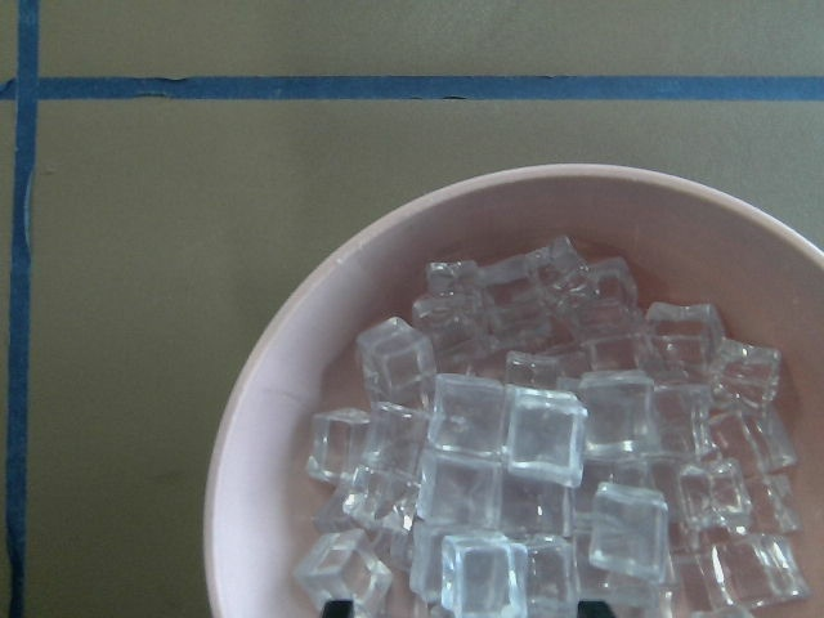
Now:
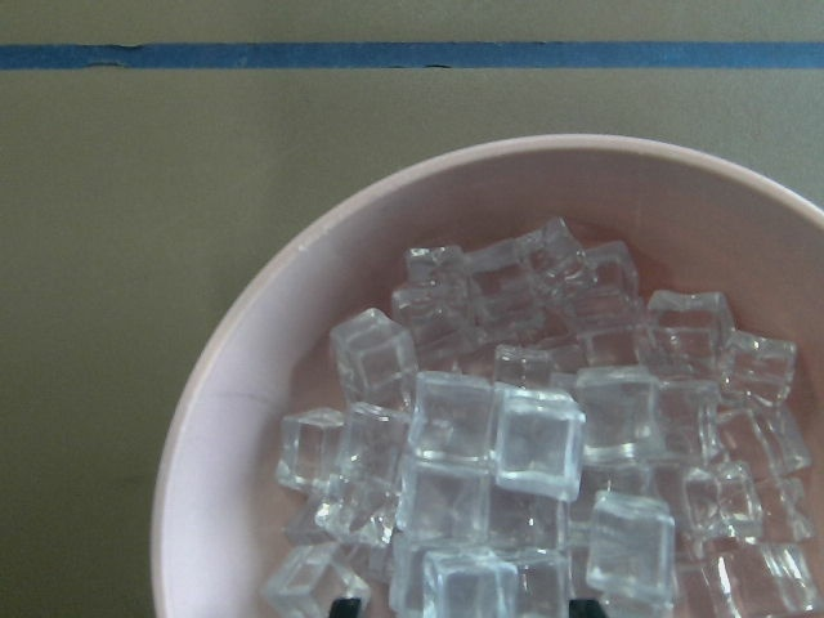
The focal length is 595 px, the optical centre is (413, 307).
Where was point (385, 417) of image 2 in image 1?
[408, 414]
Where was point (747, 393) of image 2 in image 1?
[736, 395]
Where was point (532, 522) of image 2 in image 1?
[540, 510]
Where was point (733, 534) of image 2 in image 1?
[724, 524]
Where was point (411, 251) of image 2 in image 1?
[431, 265]
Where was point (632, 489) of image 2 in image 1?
[631, 482]
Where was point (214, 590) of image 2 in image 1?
[254, 567]
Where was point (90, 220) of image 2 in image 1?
[136, 236]
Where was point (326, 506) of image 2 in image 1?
[352, 496]
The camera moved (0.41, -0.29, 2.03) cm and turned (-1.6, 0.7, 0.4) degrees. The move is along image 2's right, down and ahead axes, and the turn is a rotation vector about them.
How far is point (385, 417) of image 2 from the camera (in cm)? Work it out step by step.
Same point in image 1: (408, 414)
Lens distortion: small
With the camera's turn undone = (408, 414) rotated by (1.6, -0.7, -0.4) degrees = (401, 397)
Parallax in y = 397 - 417 = -20 px
Pixels from centre = 397 - 307 = 90 px
Depth = (focal length * move down - pixels from centre * move ahead) / parallax = (595 * (-0.29) - 90 * 2.03) / (-20) = (-172.55 - 182.7) / (-20) = -355.25 / (-20) = 17.8 cm
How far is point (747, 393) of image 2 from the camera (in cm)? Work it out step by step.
Same point in image 1: (736, 395)
Lens distortion: small
With the camera's turn undone = (736, 395) rotated by (1.6, -0.7, -0.4) degrees = (726, 375)
Parallax in x = 726 - 747 = -21 px
Pixels from centre = 726 - 413 = 313 px
Depth = (focal length * move right - pixels from centre * move ahead) / parallax = (595 * 0.41 - 313 * 2.03) / (-21) = (243.95 - 635.39) / (-21) = -391.44 / (-21) = 18.6 cm
